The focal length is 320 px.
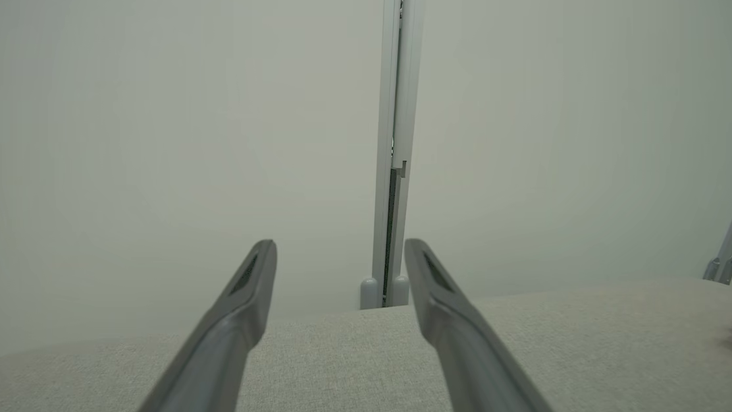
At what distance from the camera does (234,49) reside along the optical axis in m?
0.542

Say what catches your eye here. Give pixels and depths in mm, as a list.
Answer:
- slim grey metal post (392, 173): 690 mm

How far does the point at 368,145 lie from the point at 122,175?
1.484 ft

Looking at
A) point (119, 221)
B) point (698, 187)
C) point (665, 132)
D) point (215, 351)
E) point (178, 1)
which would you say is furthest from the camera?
point (698, 187)

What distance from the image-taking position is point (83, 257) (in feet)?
1.833

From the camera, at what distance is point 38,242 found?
0.532 metres

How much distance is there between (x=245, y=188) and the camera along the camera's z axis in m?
0.605

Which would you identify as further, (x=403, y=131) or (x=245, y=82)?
(x=403, y=131)

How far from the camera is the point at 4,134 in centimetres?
47.8

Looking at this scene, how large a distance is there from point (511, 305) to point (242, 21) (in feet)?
1.968

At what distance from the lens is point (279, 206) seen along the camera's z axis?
631mm

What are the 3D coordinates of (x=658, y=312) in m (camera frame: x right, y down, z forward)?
(0.378, 0.138, 0.414)

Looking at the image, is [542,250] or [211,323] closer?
[211,323]

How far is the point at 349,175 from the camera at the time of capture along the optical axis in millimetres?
651

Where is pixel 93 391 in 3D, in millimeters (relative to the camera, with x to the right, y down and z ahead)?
(-238, 162, 250)

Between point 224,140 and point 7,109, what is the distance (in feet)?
1.125

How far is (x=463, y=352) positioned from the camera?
69mm

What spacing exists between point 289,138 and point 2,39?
466mm
